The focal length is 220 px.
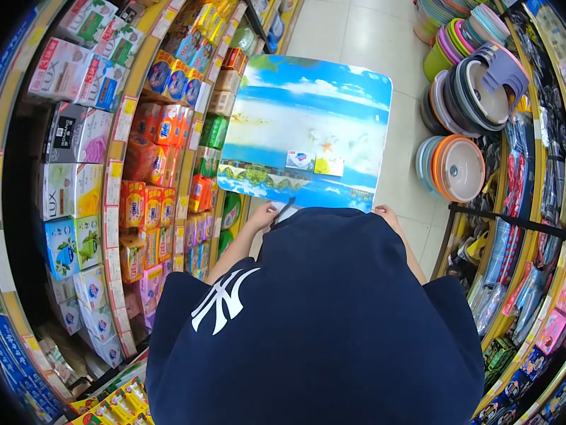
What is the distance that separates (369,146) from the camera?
2.331 feet

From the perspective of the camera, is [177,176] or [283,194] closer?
[177,176]

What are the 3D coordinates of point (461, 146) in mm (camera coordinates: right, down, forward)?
(984, -374, 854)

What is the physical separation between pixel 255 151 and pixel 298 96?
0.266 meters

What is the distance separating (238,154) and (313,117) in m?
0.313

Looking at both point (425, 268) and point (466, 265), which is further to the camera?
point (425, 268)

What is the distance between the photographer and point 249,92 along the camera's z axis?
2.484 ft

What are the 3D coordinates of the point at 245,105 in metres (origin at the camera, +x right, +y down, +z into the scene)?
(-0.152, -0.421, 0.770)

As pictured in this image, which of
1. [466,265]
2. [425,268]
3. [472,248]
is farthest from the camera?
[425,268]

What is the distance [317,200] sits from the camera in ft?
2.540

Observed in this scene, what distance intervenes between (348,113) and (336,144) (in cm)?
13.0

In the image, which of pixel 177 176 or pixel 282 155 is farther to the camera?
pixel 282 155

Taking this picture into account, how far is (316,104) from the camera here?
28.47 inches

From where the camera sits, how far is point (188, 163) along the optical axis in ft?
1.968

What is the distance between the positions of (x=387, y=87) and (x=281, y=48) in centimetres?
78.2

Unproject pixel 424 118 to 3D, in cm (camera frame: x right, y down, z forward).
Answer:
(82.7, -56.6, 99.1)

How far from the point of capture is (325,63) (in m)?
0.699

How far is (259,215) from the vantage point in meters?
0.557

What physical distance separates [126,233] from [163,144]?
0.258 meters

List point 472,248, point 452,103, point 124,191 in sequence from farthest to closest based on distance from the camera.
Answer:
point 472,248 > point 452,103 > point 124,191

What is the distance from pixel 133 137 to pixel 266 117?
1.587 ft

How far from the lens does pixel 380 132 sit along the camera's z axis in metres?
0.700

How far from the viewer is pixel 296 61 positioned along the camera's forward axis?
708 mm
